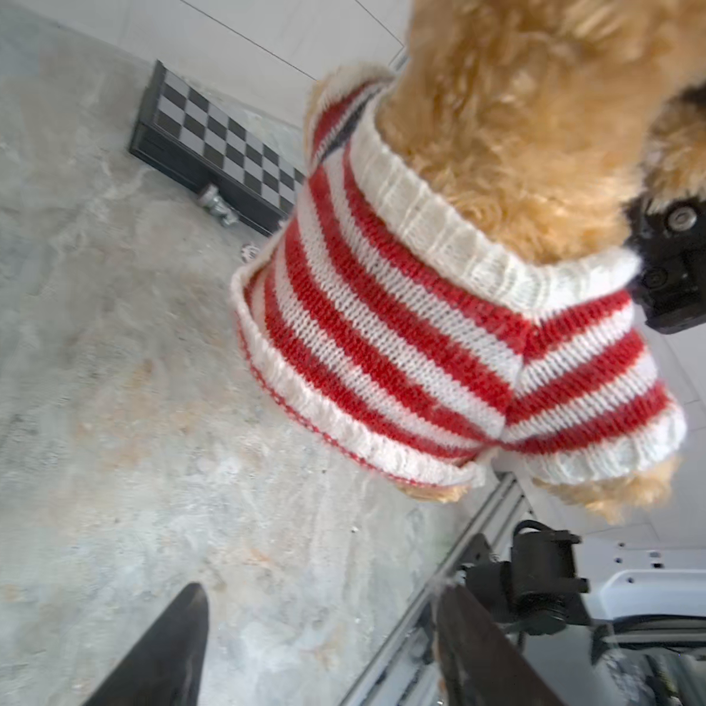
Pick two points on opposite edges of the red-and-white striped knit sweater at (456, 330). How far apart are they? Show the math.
True span ≈ 13.3 cm
Edges: (295, 210), (643, 469)
Apparent span = √((643 - 295)² + (469 - 210)²) = 434 px
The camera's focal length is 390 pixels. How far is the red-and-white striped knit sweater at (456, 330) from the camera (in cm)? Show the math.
Distance = focal length × true span / apparent span = 390 × 13.3 / 434 = 12.0 cm
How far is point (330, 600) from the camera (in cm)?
38.4
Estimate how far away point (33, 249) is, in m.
0.326
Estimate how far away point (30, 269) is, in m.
0.318
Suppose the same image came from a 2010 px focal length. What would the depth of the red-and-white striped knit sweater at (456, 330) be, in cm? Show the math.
Distance = focal length × true span / apparent span = 2010 × 13.3 / 434 = 61.6 cm
